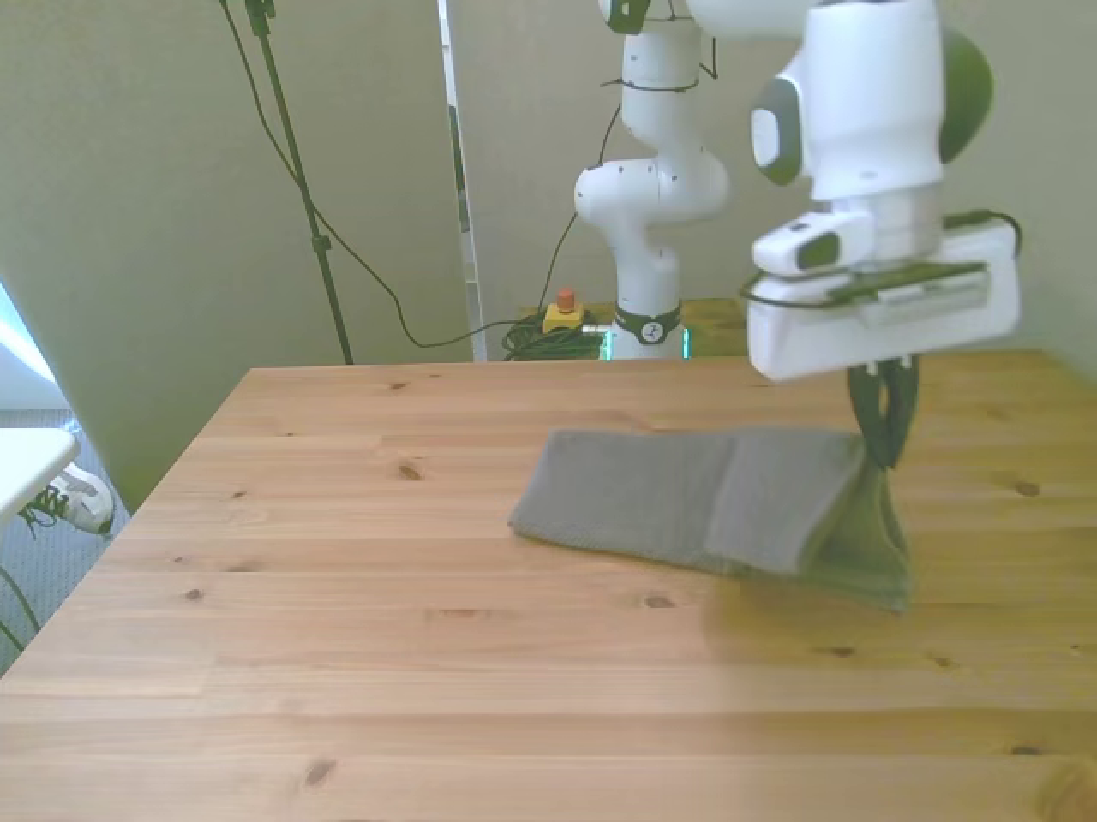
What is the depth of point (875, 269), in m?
0.48
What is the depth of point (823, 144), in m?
0.47
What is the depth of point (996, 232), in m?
0.50
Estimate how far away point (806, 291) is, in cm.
48.6
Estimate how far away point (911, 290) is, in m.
0.50
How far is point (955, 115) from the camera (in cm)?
51.4
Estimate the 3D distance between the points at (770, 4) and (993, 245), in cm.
31.9
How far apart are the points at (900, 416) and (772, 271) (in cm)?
16.4
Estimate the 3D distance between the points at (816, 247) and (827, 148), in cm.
6.9
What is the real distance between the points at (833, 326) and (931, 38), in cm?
19.1
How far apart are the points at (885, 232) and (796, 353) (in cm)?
10.2
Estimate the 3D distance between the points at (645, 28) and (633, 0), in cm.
4.4
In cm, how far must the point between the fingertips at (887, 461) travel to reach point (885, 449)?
2.1
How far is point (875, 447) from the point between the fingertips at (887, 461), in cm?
2.1
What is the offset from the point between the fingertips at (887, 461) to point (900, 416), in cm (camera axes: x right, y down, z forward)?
-0.1, -3.7, -2.4
